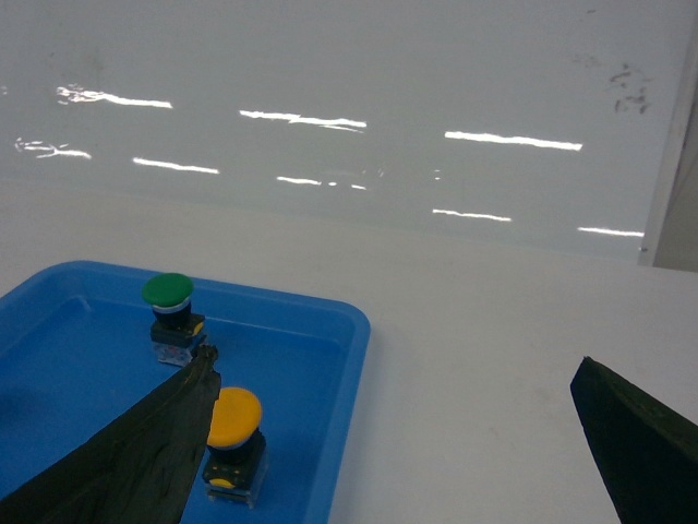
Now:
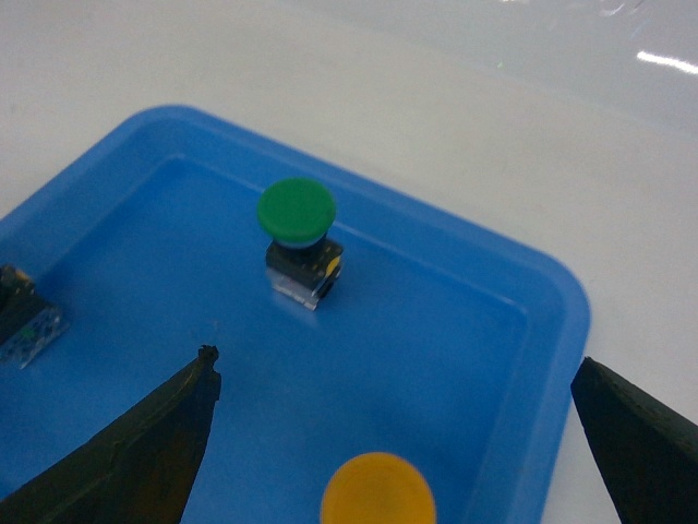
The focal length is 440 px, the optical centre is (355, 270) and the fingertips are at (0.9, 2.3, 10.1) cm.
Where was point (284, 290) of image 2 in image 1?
[167, 360]
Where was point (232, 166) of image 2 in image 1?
[121, 294]
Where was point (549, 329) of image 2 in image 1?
[347, 344]
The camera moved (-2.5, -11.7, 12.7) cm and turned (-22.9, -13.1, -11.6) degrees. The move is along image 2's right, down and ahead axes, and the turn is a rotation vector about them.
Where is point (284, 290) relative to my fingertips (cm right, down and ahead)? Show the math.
Same point in image 1: (167, 360)
Lens distortion: small
With the camera's turn undone = (167, 360) rotated by (22.9, 13.1, 11.6) degrees = (280, 154)
Shift in y = 154 - 290 = -136 px
Pixels from centre = 154 - 270 = -116 px
Depth = (focal length · move down - pixels from centre · move ahead) / shift = (440 · (-11.7) - (-116) · 12.7) / (-136) = (-5148 - (-1473.2)) / (-136) = -3674.8 / (-136) = 27.0 cm
Right of the camera = (x - centre x) · depth / focal length = (284 - 355) · 27.0 / 440 = -4.4 cm
Down from the camera = (y - centre y) · depth / focal length = (290 - 270) · 27.0 / 440 = 1.2 cm
Offset = (right, down, depth) - fingertips = (-4.4, 1.2, 27.0) - (0.9, 2.3, 10.1) = (-5.3, -1.1, 16.9) cm
Is that point where the fingertips would close? no
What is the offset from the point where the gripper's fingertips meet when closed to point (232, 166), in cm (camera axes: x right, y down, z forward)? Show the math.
Same point in image 1: (121, 294)
Lens distortion: small
With the camera's turn undone = (121, 294) rotated by (22.9, 13.1, 11.6) degrees = (243, 80)
Shift in y = 80 - 166 = -86 px
Pixels from centre = 80 - 270 = -190 px
Depth = (focal length · move down - pixels from centre · move ahead) / shift = (440 · (-11.7) - (-190) · 12.7) / (-86) = (-5148 - (-2413)) / (-86) = -2735 / (-86) = 31.8 cm
Right of the camera = (x - centre x) · depth / focal length = (232 - 355) · 31.8 / 440 = -8.9 cm
Down from the camera = (y - centre y) · depth / focal length = (166 - 270) · 31.8 / 440 = -7.5 cm
Offset = (right, down, depth) - fingertips = (-8.9, -7.5, 31.8) - (0.9, 2.3, 10.1) = (-9.8, -9.8, 21.7) cm
Is that point where the fingertips would close? no
